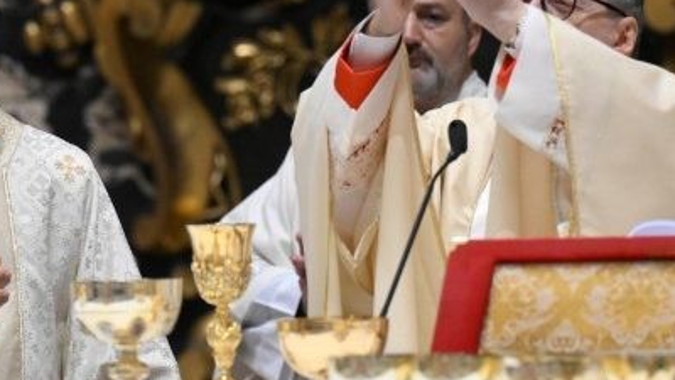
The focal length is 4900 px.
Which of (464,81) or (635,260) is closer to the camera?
(635,260)

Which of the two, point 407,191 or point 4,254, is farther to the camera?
point 4,254

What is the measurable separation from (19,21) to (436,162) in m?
5.39

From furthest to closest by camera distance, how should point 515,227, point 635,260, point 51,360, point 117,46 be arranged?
point 117,46 > point 51,360 > point 515,227 > point 635,260

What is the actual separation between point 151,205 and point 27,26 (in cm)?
64

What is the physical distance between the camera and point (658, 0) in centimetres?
1387

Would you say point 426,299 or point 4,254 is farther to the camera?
point 4,254

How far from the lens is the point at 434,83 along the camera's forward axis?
1115 centimetres

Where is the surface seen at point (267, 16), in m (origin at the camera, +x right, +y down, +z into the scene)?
(-0.21, -0.52, 14.61)

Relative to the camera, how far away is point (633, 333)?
5858 millimetres

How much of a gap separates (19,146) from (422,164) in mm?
1948

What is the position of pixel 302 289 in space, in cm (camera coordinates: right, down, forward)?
(-8, 22, 1092)

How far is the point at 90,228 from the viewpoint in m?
9.84

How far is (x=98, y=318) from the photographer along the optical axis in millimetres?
6176

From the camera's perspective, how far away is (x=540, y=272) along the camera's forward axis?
587 centimetres

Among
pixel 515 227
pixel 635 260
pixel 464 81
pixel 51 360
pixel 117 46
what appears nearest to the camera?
pixel 635 260

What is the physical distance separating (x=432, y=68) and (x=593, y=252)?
5326mm

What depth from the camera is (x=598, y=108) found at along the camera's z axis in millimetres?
7608

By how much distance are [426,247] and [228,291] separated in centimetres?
134

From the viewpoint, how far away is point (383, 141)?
807 centimetres

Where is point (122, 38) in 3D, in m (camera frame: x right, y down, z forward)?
(-0.63, -0.45, 14.35)

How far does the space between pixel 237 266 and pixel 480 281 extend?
90 centimetres

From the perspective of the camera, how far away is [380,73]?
26.2ft
